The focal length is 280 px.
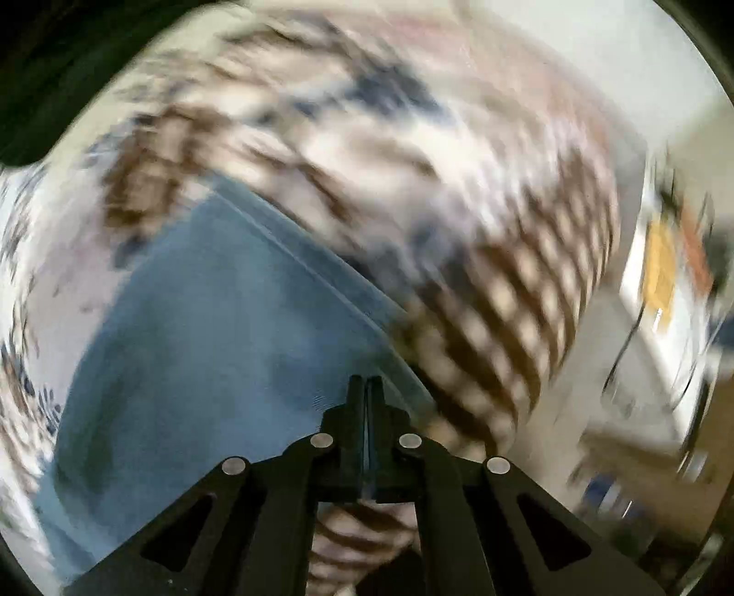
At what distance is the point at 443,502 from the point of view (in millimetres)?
46

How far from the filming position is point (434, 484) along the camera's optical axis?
52 mm

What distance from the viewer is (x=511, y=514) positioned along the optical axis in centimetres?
4.1

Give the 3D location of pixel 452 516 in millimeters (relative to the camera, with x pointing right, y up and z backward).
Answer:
(17, -40, -42)

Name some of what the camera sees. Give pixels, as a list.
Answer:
- pants (206, 344)

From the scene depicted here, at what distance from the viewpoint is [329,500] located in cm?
5.7

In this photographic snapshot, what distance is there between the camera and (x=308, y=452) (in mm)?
66

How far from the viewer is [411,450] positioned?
65 millimetres

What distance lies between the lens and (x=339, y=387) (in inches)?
3.93

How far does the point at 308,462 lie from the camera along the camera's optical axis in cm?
6.2
